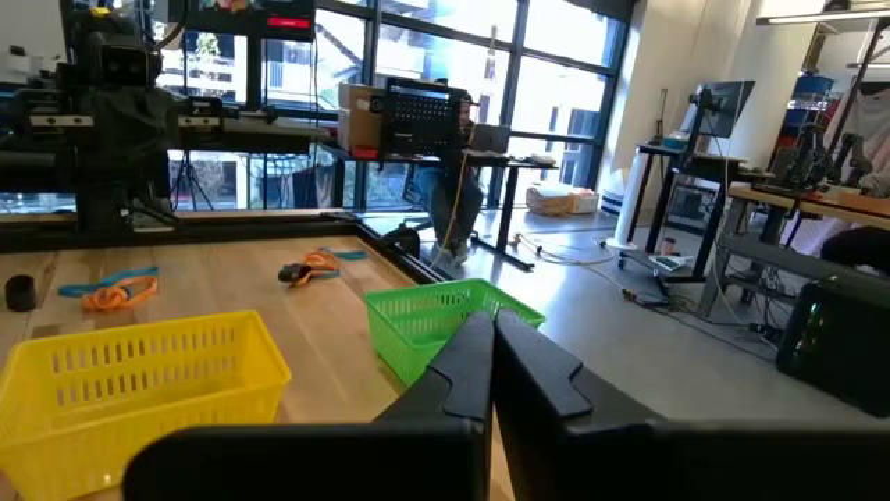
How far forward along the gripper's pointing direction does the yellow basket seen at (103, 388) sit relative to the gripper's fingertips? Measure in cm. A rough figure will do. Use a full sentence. The axial distance from the jaws to the yellow basket seen at (103, 388) is 18 cm.
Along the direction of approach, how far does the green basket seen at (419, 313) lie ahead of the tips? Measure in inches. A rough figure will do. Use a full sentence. The along-axis distance from the fingertips to the green basket seen at (419, 313) works out to 13 in.
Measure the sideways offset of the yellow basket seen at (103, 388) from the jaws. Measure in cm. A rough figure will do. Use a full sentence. The sideways correction needed to align the end effector with the yellow basket seen at (103, 388) is 27 cm left.
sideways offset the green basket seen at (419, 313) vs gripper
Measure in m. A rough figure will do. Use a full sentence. The TCP must translate sideways to align with the green basket seen at (419, 313), by 0.05 m left.
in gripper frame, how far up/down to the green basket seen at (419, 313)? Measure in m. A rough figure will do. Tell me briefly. Shift 0.17 m down.
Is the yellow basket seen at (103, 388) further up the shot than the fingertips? No.
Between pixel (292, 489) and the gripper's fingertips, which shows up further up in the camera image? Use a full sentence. The gripper's fingertips are further up in the camera image.
